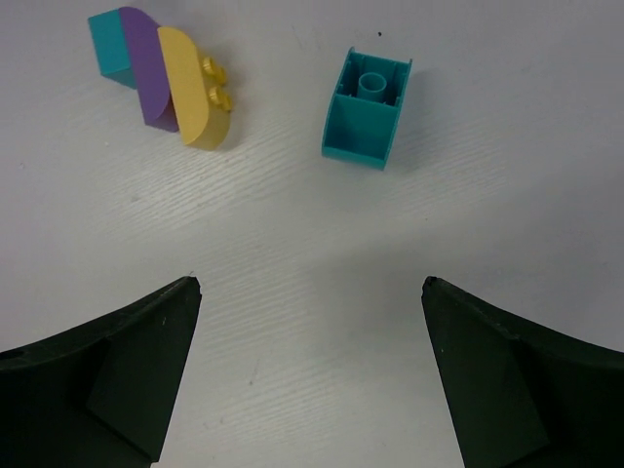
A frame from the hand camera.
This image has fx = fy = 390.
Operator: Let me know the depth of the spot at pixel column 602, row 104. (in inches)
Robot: about 8 in
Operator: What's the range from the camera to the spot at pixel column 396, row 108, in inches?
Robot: about 7 in
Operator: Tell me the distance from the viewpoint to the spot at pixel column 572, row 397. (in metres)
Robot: about 0.06 m
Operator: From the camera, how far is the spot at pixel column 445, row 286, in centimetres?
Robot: about 13 cm
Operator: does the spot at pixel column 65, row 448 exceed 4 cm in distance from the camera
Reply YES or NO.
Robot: YES
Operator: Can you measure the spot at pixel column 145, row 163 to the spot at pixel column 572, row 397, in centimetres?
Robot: about 24 cm
